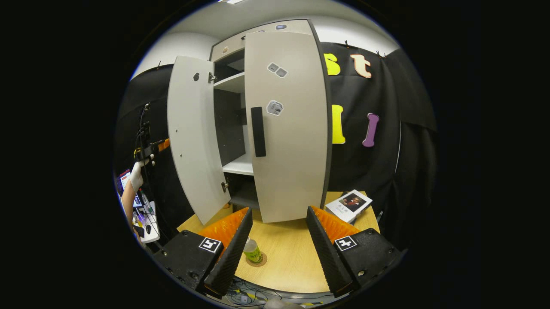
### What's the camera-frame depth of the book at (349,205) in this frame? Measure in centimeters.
54.0

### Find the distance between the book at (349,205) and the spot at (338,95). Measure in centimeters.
83.3

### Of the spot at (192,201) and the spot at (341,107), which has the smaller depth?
spot at (192,201)

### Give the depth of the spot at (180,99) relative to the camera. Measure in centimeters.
32.9

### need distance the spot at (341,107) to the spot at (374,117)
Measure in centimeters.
28.6

